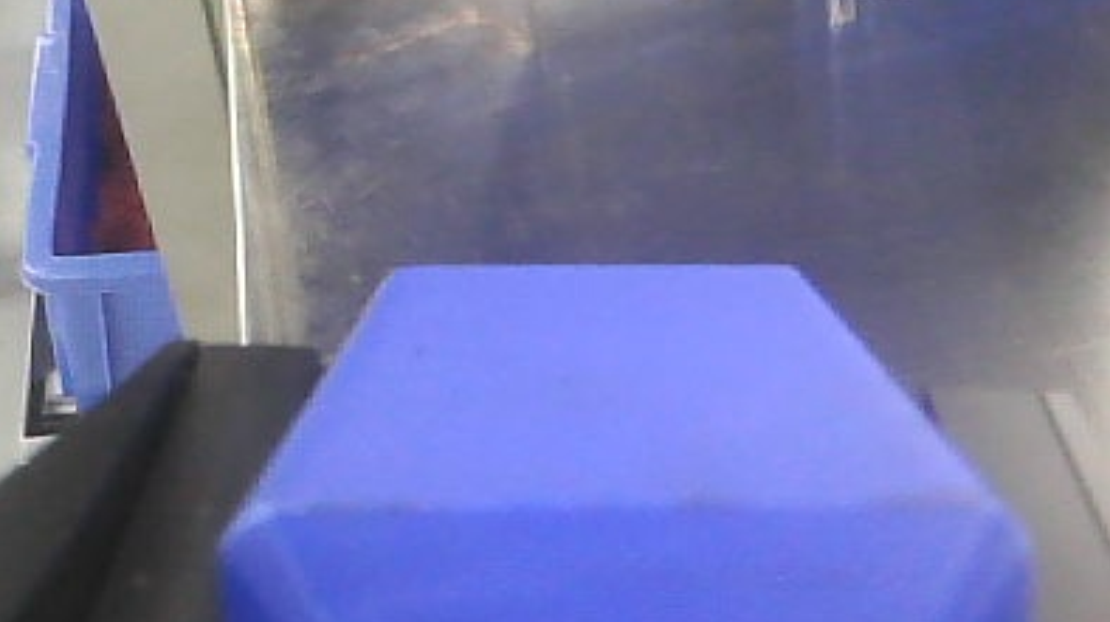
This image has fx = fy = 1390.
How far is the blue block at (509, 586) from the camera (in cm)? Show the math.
True size: about 4.2 cm
Endpoints: (226, 586), (1026, 586)
Size in the image = 1026 - 226 = 800 px
Distance from the camera = focal length * true size / size in the image = 1390 * 4.2 / 800 = 7.3 cm
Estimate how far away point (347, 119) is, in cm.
48.2
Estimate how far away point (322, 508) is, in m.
0.074
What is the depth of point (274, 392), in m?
0.108
